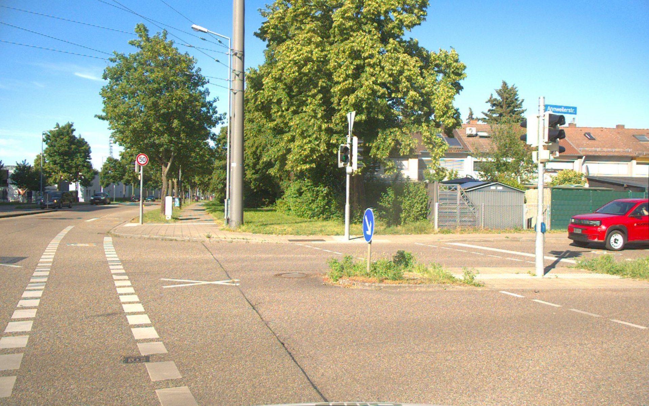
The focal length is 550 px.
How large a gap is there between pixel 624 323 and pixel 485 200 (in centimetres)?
1548

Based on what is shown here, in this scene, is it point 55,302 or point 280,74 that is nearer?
point 55,302

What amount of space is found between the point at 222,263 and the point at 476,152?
2976 cm

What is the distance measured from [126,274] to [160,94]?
28870mm

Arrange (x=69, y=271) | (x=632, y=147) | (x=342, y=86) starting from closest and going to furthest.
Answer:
(x=69, y=271) → (x=342, y=86) → (x=632, y=147)

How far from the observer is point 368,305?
781cm

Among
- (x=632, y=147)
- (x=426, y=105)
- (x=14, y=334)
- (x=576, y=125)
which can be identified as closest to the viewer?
(x=14, y=334)

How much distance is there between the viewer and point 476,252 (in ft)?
50.4

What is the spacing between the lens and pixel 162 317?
6.85 metres

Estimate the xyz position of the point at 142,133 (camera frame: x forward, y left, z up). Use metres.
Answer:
(36.72, 12.61, 4.25)

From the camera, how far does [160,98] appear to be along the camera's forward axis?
35710 millimetres

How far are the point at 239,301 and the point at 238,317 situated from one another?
117cm

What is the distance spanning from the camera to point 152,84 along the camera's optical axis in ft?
118

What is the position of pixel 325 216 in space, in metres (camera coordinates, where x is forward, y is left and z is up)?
(30.28, 0.23, -0.87)

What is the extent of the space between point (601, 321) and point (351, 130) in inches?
612

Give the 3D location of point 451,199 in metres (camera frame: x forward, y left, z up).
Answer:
(21.69, -4.84, 0.00)

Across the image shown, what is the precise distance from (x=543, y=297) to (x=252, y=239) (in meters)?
11.3

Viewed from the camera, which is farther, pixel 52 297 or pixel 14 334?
pixel 52 297

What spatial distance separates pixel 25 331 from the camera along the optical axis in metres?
5.91

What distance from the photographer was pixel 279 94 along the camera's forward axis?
22696 mm

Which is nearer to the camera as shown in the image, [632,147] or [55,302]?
[55,302]

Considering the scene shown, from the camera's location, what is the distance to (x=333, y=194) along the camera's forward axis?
31.1 meters

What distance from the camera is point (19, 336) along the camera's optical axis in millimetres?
5739
